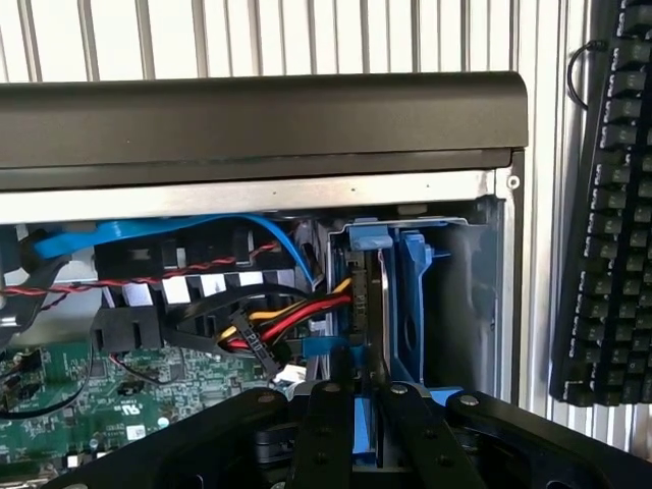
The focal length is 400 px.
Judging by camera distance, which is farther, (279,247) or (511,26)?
(511,26)

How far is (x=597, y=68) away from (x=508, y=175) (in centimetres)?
24.7

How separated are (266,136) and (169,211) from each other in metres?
0.044

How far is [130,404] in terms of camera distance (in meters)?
0.307

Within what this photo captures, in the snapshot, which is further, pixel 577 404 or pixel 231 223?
pixel 577 404

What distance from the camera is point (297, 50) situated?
30.4 centimetres

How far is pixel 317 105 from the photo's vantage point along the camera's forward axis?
0.141 m

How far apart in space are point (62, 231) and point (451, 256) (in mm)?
177

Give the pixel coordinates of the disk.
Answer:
[362, 427]

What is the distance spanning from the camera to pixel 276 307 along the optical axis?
8.76 inches

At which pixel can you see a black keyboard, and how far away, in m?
(611, 204), 0.303 m

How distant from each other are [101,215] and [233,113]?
0.059m

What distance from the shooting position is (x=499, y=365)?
16.7cm

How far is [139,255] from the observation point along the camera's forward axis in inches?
8.31

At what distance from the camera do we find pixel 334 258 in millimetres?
170

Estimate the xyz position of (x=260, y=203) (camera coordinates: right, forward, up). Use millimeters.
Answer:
(-24, 145, 16)

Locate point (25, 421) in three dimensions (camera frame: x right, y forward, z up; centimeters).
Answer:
(-22.7, 30.0, -13.0)

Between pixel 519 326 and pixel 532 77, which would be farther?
pixel 532 77

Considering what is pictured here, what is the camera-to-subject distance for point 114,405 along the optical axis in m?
0.306
